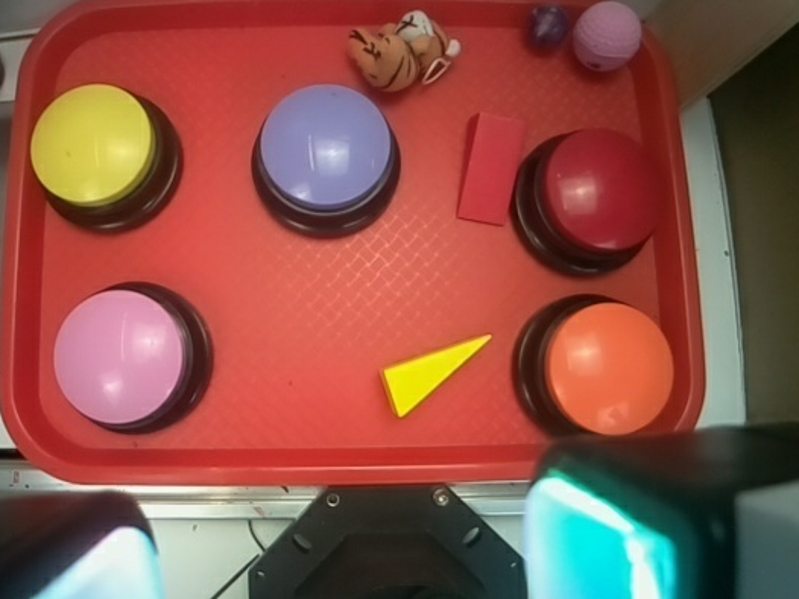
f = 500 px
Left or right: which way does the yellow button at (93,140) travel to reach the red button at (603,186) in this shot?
right
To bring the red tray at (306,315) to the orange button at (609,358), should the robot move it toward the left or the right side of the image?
right
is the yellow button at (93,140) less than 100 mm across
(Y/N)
Y
